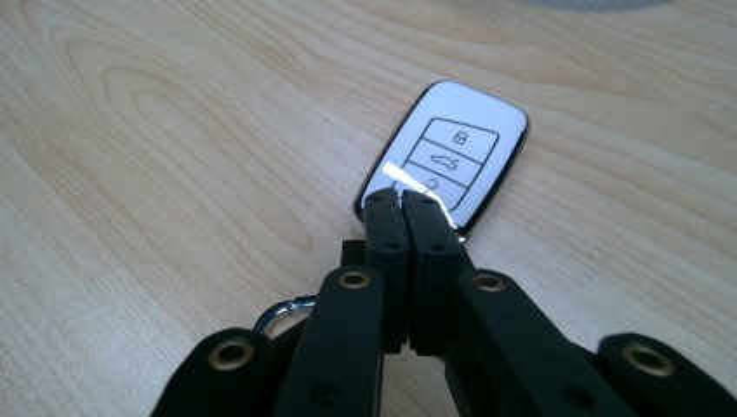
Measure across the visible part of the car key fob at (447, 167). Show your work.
Real size ≈ 4.0 cm
Edges: (393, 137), (494, 194)
Size in the image = √((494 - 393)² + (194 - 137)²) = 116 px
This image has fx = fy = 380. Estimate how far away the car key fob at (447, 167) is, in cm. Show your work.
Depth = focal length × real size / size in the image = 380 × 4.0 / 116 = 13.1 cm
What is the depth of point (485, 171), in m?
0.126
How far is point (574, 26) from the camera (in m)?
0.172
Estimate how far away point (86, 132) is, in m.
0.146
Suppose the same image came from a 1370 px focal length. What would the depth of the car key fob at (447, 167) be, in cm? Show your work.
Depth = focal length × real size / size in the image = 1370 × 4.0 / 116 = 47.2 cm
